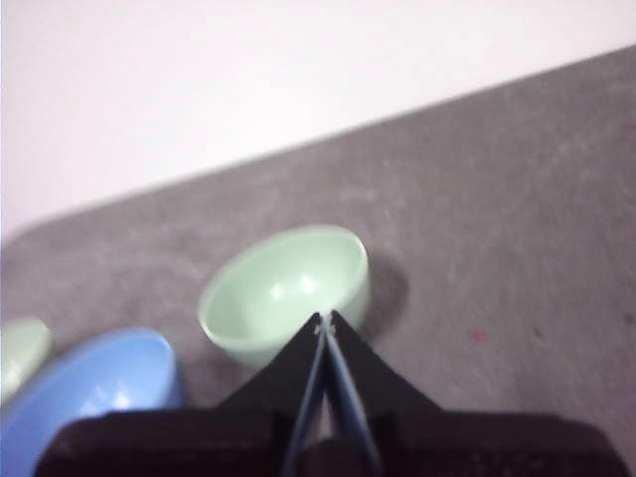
Input: what depth is the blue bowl near <89, 394> at
Options: 1.4 inches | 6.6 inches | 3.1 inches | 14.1 inches
Output: 14.1 inches
Input: Looking at this photo, what's the depth of the spot at pixel <165, 269>?
Options: 31.4 inches | 21.9 inches
Output: 21.9 inches
Input: How do the spot at pixel <341, 462> and the spot at pixel <350, 197> compare, which is closer to the camera?
Options: the spot at pixel <350, 197> | the spot at pixel <341, 462>
Output: the spot at pixel <341, 462>
Input: Please tell me the depth of the spot at pixel <231, 32> as seen from the camera.
Options: 126.5 inches | 58.6 inches | 27.2 inches | 12.6 inches
Output: 27.2 inches
Input: Which sits further from the lens, the spot at pixel <600, 161> or the spot at pixel <61, 166>?
Options: the spot at pixel <600, 161> | the spot at pixel <61, 166>
Output: the spot at pixel <61, 166>
Input: Tell me the distance between the camera and the spot at pixel <513, 66>.
Options: 26.0 inches | 55.3 inches | 117.5 inches
Output: 26.0 inches
Input: Find the distance between the spot at pixel <61, 166> and the blue bowl near <89, 394>.
Options: 25.6 inches | 44.5 inches | 14.7 inches | 8.5 inches
Output: 25.6 inches
Input: If you measured straight from the spot at pixel <513, 66> to the spot at pixel <341, 462> with a ruler, what would you get?
Options: 91.9 inches | 61.7 inches | 41.4 inches | 27.8 inches
Output: 27.8 inches
